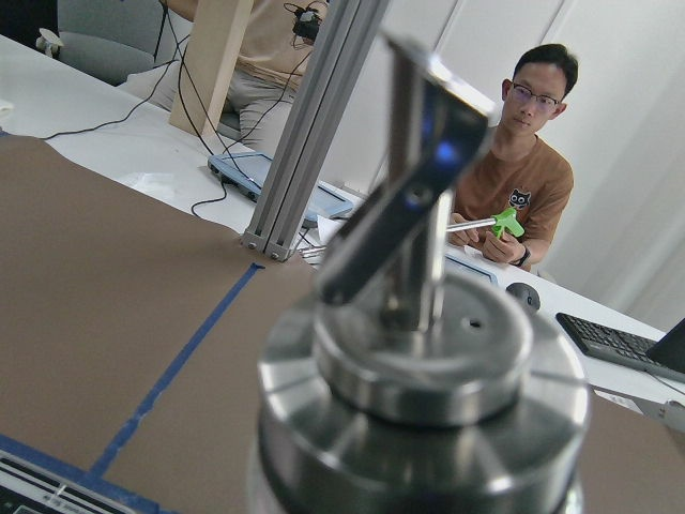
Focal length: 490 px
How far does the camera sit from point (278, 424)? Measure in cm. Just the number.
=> 12.5
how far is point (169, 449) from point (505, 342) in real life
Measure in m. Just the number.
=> 0.320
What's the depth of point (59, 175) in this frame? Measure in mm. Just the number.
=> 647
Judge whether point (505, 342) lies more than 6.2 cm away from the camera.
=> yep
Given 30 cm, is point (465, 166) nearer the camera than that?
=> yep
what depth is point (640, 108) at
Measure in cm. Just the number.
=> 226.2
